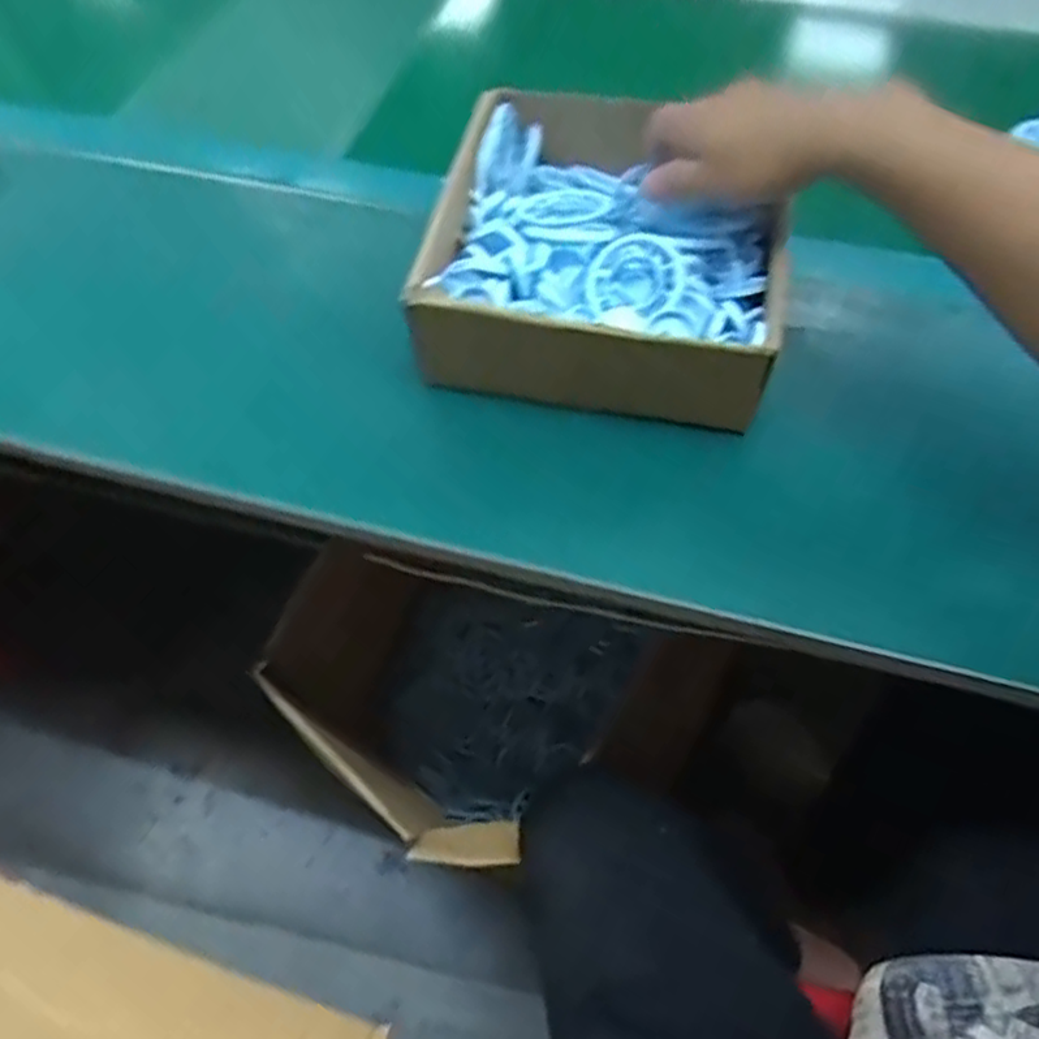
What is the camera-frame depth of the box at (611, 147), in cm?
52.1
